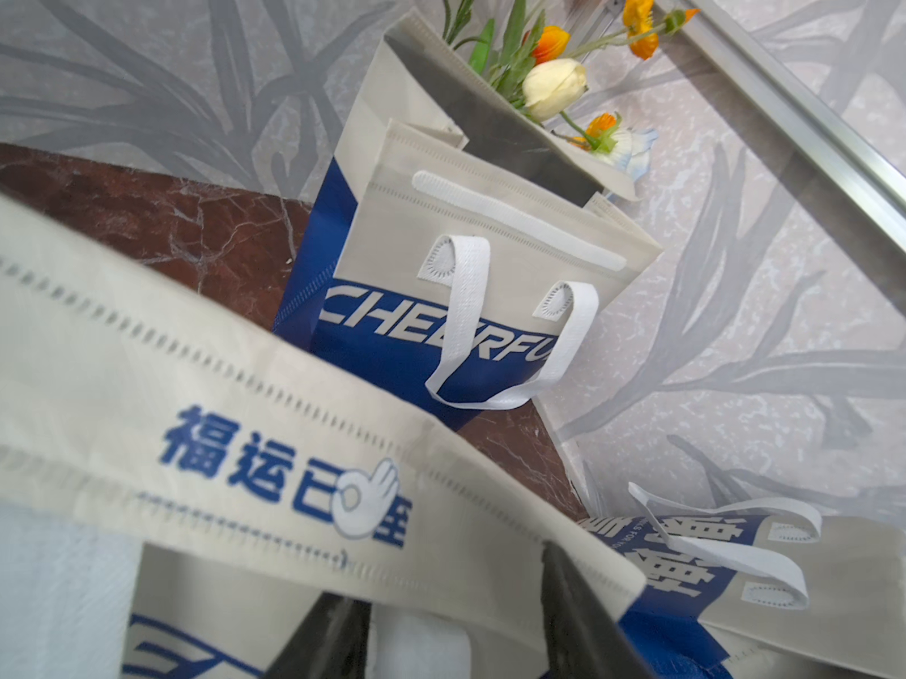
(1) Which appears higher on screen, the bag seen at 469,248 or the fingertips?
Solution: In the shot, the bag seen at 469,248 appears higher than the fingertips.
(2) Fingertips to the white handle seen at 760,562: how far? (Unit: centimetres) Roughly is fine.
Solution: Around 24 centimetres, I'd say.
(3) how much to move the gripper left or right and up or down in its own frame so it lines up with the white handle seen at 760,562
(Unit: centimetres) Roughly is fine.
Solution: Move 18 centimetres to the right and 12 centimetres down.
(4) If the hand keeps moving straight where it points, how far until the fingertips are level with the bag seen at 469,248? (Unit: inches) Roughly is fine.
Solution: Roughly 6 inches ahead of the tips.
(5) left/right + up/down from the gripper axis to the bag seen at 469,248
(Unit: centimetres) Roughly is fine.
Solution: In the gripper's own frame, pointing the fingers straight at the bag seen at 469,248 calls for a shift of 1 centimetre to the right and 4 centimetres up.
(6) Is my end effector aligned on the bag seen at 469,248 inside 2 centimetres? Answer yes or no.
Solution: No
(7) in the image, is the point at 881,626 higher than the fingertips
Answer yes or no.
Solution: No.
